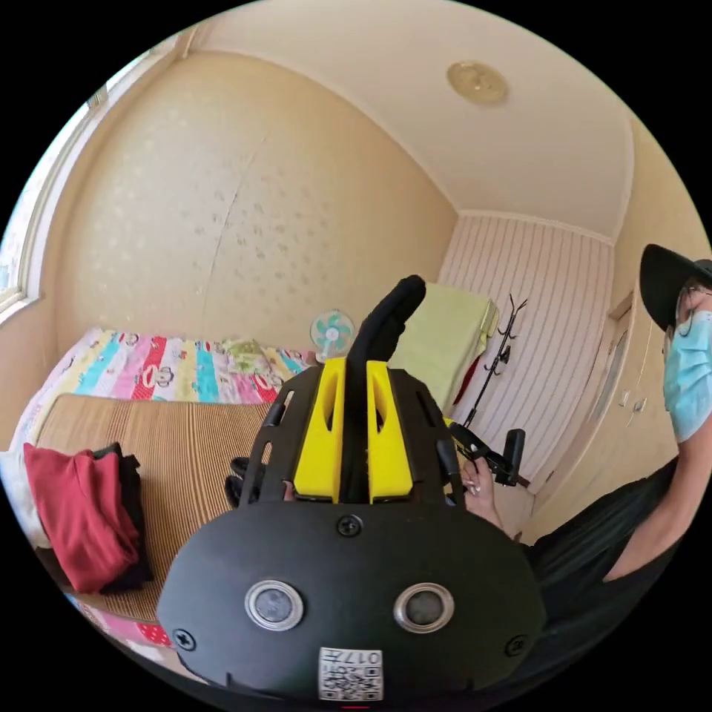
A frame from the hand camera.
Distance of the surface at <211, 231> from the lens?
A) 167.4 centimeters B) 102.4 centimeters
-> B
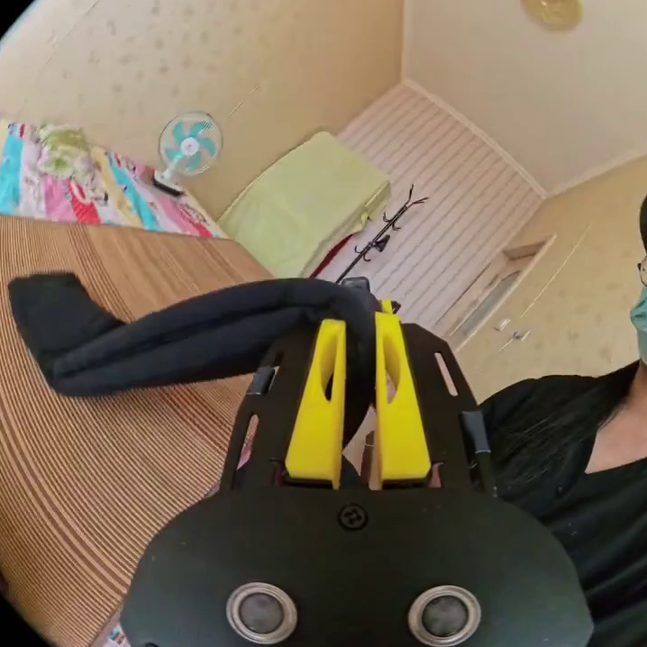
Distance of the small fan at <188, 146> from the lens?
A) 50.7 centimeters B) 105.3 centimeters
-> B
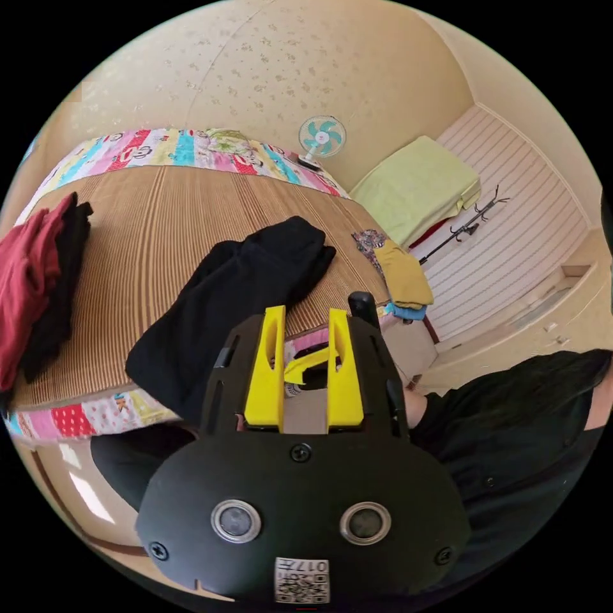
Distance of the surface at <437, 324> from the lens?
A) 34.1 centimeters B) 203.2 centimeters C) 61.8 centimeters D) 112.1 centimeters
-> B
